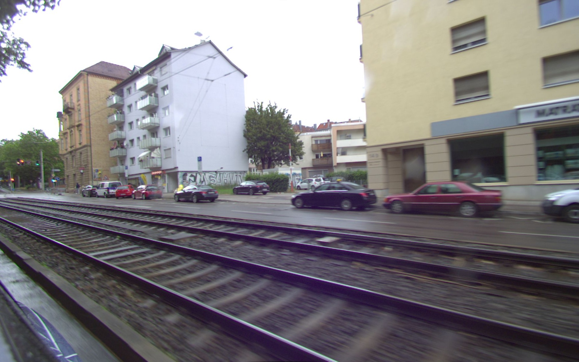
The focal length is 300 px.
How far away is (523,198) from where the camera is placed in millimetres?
14478

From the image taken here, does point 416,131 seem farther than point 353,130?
No

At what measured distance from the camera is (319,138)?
57551 mm

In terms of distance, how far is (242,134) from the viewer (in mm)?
46452

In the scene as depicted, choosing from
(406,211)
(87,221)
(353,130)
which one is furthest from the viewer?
(353,130)

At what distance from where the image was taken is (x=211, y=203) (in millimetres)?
20083

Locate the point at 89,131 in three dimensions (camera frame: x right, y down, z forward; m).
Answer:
(-32.77, -7.84, 50.35)

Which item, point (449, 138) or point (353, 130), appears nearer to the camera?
point (449, 138)

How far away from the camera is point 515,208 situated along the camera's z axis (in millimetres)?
12259

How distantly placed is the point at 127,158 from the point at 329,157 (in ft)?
123

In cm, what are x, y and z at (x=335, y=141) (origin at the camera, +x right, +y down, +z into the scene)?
(878, -652, 5220)

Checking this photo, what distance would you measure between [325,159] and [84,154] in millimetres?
41603

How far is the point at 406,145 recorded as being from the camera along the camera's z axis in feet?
70.8

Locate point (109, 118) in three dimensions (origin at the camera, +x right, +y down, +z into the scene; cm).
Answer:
(-3077, -1054, 5281)

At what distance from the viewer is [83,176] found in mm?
50887

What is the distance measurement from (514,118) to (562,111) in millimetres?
1740

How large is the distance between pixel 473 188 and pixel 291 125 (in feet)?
130

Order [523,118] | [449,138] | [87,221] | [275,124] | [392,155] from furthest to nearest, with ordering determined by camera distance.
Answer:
[275,124], [392,155], [449,138], [523,118], [87,221]

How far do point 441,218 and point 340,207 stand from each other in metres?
4.92

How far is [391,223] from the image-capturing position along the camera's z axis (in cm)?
920

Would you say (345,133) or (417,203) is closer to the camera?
(417,203)

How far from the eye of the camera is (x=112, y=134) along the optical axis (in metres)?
48.1

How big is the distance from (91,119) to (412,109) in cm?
5219
